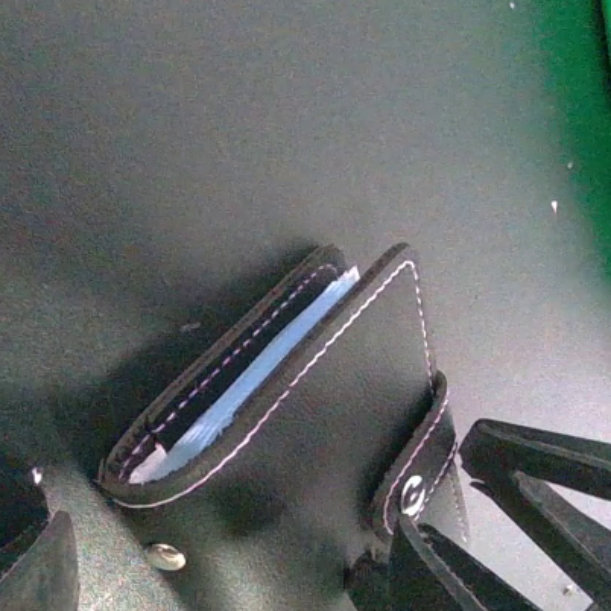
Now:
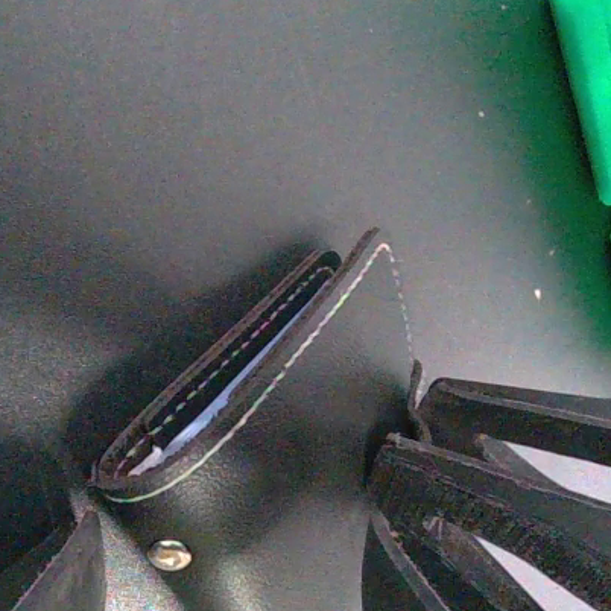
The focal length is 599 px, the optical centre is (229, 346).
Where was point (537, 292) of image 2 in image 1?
[553, 204]
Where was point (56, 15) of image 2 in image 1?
out of view
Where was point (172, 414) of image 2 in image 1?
moved
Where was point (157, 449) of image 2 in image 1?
moved
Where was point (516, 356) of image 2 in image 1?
[529, 267]
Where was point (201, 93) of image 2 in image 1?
out of view
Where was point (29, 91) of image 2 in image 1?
out of view
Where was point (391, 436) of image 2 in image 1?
moved
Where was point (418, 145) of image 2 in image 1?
[449, 37]
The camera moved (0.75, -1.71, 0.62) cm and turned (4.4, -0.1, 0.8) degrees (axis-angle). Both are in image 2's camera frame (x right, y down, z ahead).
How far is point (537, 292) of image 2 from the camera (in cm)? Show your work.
Match in image 1: (553, 204)
Lens distortion: small
Corrected for the turn = (553, 204) rotated by (-4.4, 0.1, -0.8) degrees = (548, 247)
Shift in y = 247 - 292 = -45 px
Pixels from centre = 247 - 346 = -99 px
Depth = (focal length · move down - pixels from centre · move ahead) / shift = (599 · (-1.71) - (-99) · 0.62) / (-45) = (-1024.29 - (-61.38)) / (-45) = -962.91 / (-45) = 21.4 cm
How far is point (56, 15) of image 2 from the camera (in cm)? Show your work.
Match in image 1: out of view, so can't triangulate
Depth ≈ 8.3 cm
